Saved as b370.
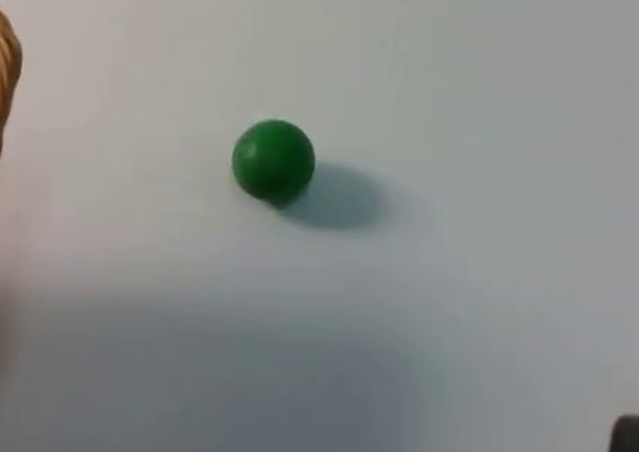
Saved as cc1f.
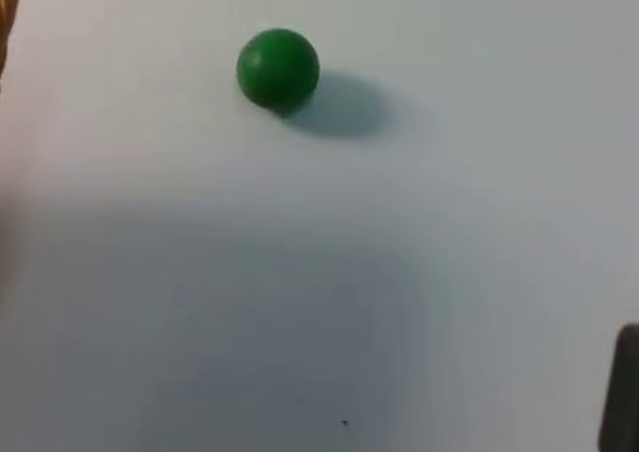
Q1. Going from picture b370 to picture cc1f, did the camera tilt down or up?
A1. down

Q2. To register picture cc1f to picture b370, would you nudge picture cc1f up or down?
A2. down

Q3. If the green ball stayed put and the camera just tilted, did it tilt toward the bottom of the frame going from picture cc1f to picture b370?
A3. no

